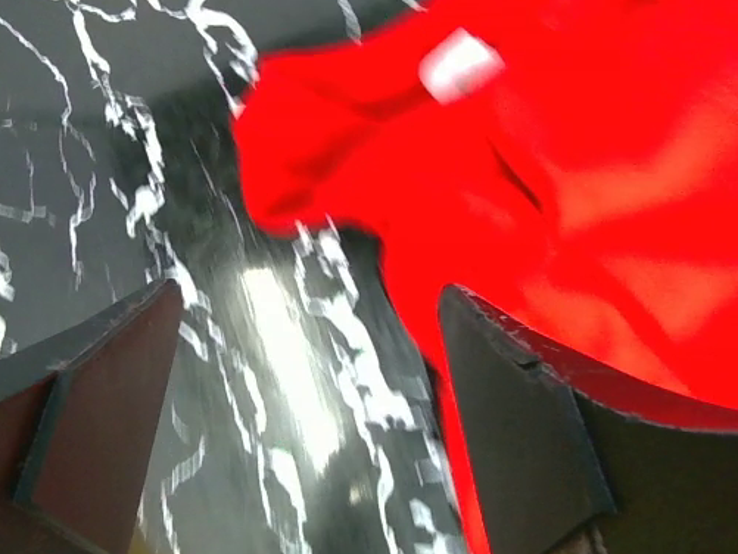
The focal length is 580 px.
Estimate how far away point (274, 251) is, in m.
0.244
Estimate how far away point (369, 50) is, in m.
0.225
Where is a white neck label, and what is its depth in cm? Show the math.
Location: (463, 64)
Endpoints: (429, 92), (485, 44)
Size in the image = sqrt((485 - 429)**2 + (92 - 44)**2) = 74 px
Real size ~ 2.6 cm
Depth = focal length * real size / size in the image = 580 * 2.6 / 74 = 20.4 cm
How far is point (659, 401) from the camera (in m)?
0.076
